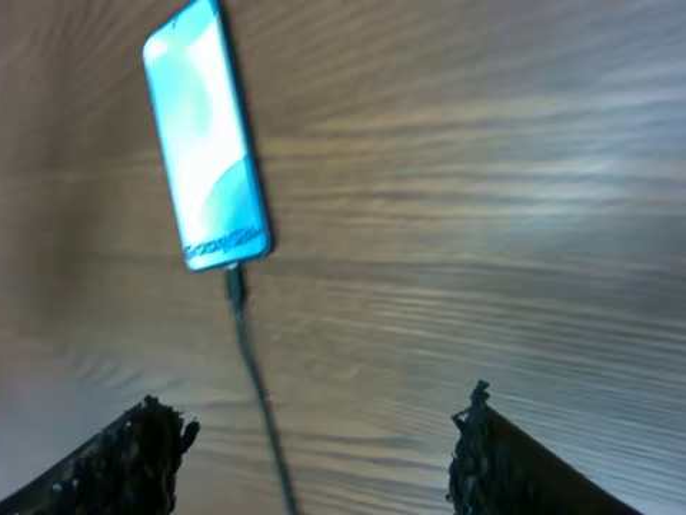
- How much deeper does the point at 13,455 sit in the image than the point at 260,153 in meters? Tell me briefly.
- 0.256 m farther.
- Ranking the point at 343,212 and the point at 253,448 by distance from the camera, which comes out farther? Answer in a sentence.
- It's the point at 253,448.
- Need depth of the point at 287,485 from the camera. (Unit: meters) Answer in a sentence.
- It's about 0.291 m away.
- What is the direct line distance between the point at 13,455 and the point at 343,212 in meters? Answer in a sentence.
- It comes to 0.544 m.
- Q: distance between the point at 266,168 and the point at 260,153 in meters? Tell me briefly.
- Roughly 0.009 m.
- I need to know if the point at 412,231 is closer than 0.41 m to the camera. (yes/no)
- Yes.
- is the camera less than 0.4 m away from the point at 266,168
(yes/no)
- Yes.
